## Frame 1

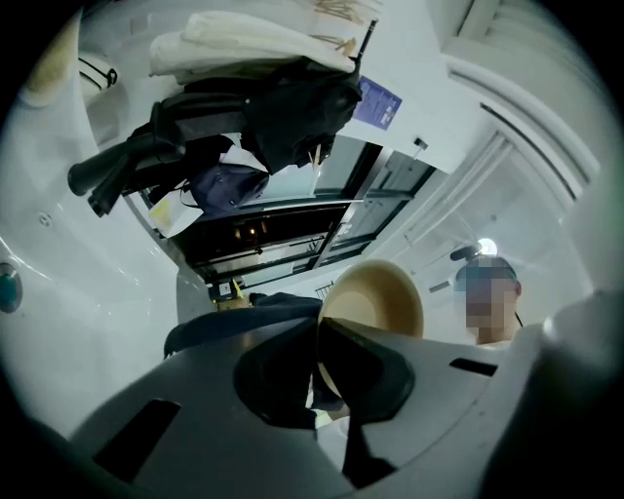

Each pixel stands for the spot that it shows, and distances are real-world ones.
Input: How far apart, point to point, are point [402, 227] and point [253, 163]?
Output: 369 cm
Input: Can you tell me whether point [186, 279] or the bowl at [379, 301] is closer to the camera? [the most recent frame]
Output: the bowl at [379, 301]
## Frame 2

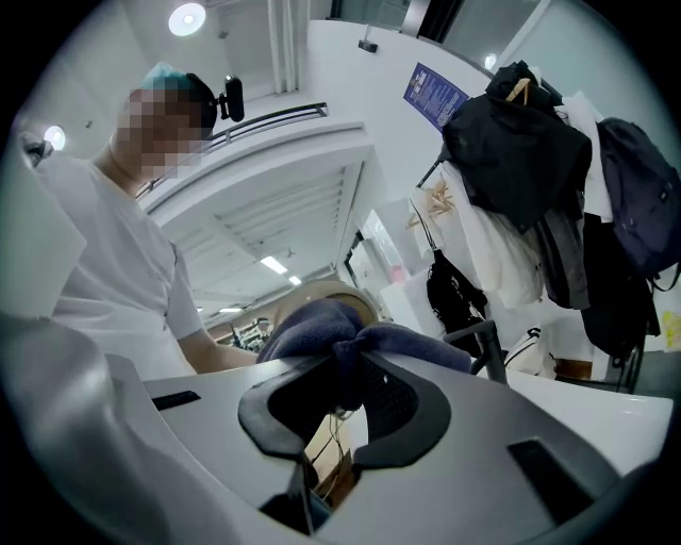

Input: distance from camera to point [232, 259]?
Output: 251 cm
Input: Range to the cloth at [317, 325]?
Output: 10 cm
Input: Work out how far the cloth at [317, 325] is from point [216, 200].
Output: 175 cm
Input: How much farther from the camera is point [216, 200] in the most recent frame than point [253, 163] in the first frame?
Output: 59 cm
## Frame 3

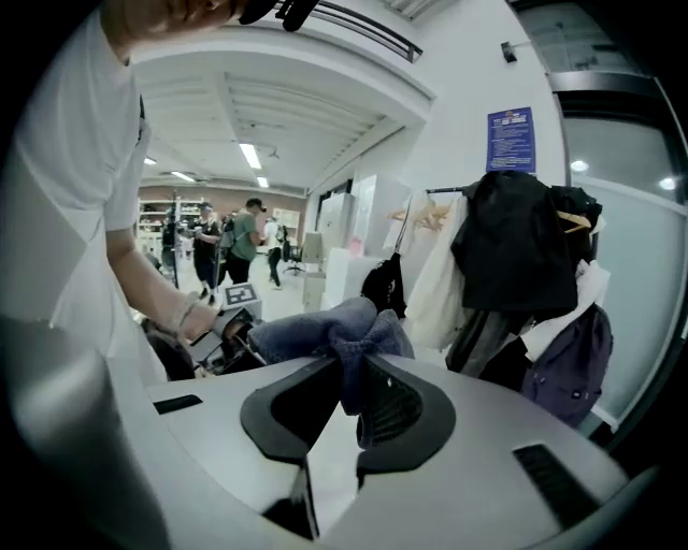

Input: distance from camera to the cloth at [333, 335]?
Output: 10 cm
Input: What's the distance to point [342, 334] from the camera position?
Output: 10 cm
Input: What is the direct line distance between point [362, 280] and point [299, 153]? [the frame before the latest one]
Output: 161 cm
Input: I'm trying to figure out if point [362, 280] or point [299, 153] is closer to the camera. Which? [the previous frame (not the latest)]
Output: point [299, 153]
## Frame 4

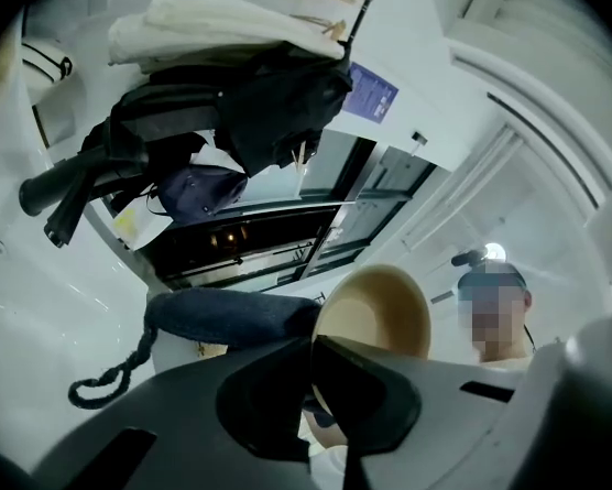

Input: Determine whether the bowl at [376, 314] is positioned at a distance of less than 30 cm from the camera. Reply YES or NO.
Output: YES
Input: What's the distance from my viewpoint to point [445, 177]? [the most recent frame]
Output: 233 cm
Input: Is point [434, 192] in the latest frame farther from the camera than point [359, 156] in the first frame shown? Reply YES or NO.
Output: YES
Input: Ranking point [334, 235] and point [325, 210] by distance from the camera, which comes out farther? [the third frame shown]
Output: point [325, 210]
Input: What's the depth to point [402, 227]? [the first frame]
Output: 335 cm
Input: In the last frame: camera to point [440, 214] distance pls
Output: 276 cm
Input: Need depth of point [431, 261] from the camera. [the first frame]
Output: 321 cm
